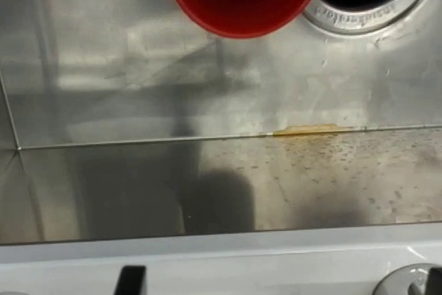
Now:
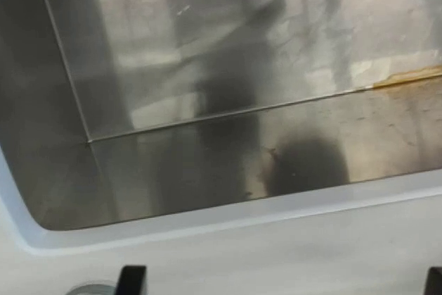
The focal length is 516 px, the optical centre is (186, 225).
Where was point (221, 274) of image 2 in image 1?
out of view
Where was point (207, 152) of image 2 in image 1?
[123, 179]
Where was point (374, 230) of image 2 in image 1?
[243, 274]
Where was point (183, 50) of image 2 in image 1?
[112, 81]
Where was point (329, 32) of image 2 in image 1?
[240, 84]
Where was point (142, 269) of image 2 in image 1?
on the gripper
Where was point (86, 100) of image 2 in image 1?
[18, 112]
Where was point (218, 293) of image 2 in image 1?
out of view
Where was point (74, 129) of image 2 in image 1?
[5, 137]
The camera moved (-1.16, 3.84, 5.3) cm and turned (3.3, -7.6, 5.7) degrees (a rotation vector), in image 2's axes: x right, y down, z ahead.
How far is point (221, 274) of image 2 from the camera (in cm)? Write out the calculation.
Match in image 1: out of view, so can't triangulate
Estimated depth ≈ 26.2 cm
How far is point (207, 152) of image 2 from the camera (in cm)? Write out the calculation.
Match in image 1: (123, 179)
Lens distortion: small
Without the rotation = (123, 179) rotated by (-3.3, 7.6, -5.7) degrees = (189, 212)
Disparity in y = 212 − 152 = 60 px
Pixels from centre = 212 − 225 = -13 px
Depth = (focal length × move down − pixels from centre × move ahead) / disparity = (516 × 3.84 − (-13) × 5.3) / 60 = (1981.44 − (-68.9)) / 60 = 2050.34 / 60 = 34.2 cm
